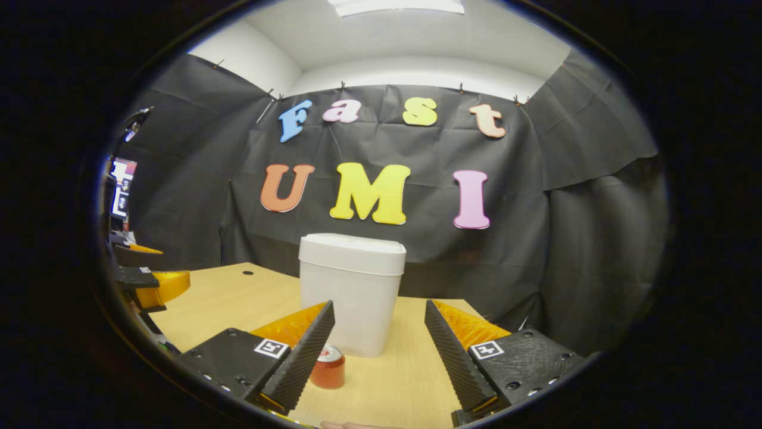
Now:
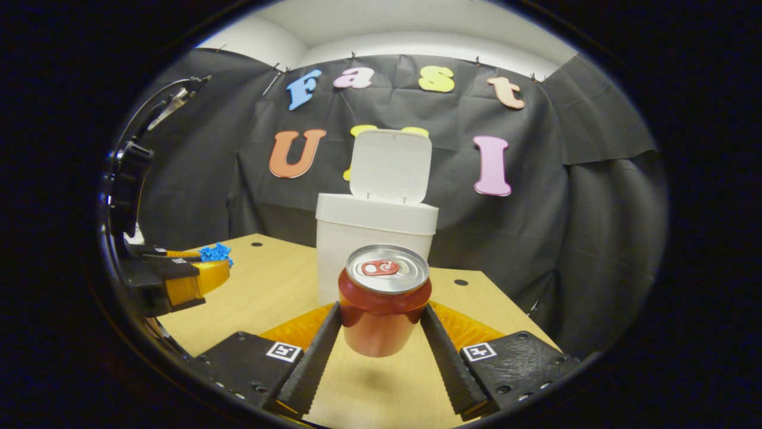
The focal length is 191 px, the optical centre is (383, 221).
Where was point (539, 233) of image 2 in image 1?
[521, 260]
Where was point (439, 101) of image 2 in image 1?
[421, 136]
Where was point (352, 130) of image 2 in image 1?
[339, 167]
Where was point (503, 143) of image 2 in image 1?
[483, 176]
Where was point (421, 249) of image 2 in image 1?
[390, 288]
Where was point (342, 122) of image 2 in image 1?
[329, 158]
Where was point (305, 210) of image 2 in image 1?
[294, 244]
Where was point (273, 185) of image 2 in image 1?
[264, 217]
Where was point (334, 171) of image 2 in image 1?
[321, 207]
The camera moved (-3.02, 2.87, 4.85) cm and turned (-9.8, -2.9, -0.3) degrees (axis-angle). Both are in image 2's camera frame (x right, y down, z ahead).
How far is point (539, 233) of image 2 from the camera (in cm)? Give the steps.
In image 1: (521, 260)
Lens distortion: too large to triangulate
Depth ≈ 64.9 cm
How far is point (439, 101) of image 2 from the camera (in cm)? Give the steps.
In image 1: (421, 136)
Lens distortion: too large to triangulate
Depth ≈ 72.6 cm
